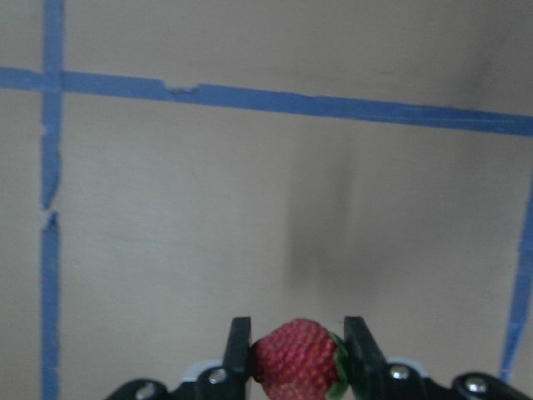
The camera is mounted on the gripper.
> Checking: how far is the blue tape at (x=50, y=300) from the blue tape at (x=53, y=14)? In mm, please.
around 141 mm
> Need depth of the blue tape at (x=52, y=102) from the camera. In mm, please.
around 187 mm
